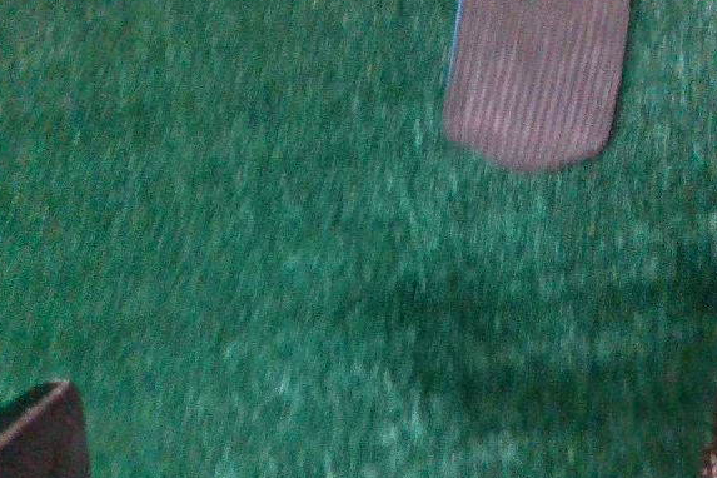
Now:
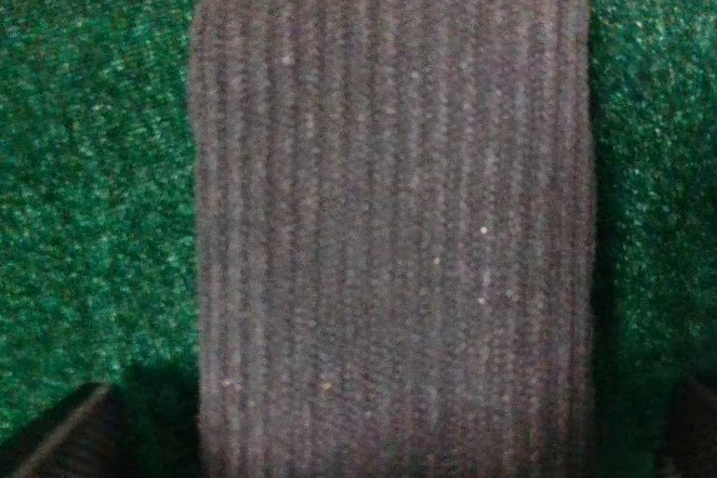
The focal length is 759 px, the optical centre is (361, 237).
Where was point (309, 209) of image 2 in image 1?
out of view
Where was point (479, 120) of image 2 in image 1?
out of view
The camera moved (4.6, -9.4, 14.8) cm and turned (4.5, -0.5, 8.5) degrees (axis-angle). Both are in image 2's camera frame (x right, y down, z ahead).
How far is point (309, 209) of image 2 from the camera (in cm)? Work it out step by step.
Match in image 1: out of view, so can't triangulate
Depth ≈ 10.4 cm
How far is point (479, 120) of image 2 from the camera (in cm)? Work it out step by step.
Match in image 1: out of view, so can't triangulate
Depth ≈ 10.3 cm
